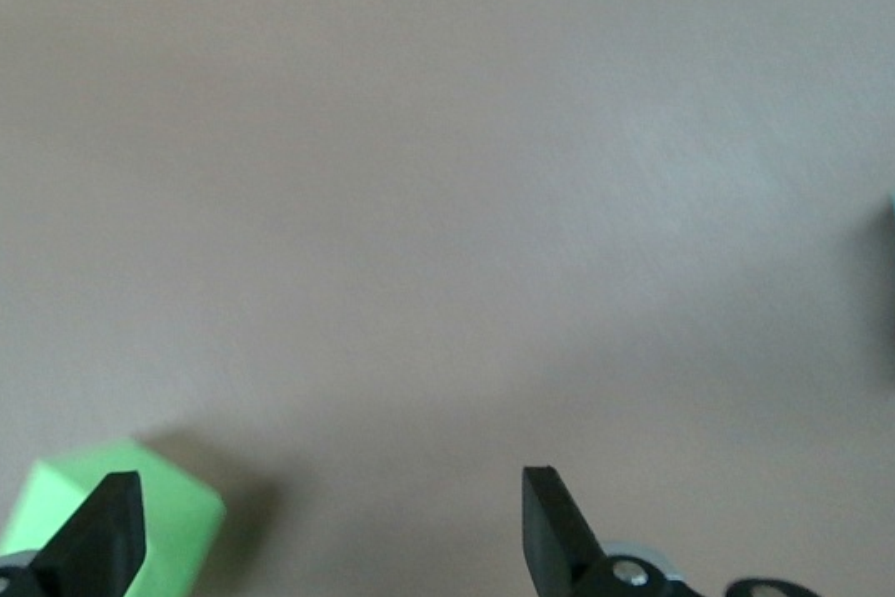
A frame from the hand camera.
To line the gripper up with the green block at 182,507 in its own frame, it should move 3 inches left and 3 inches down.
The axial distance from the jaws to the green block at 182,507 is 4 inches.
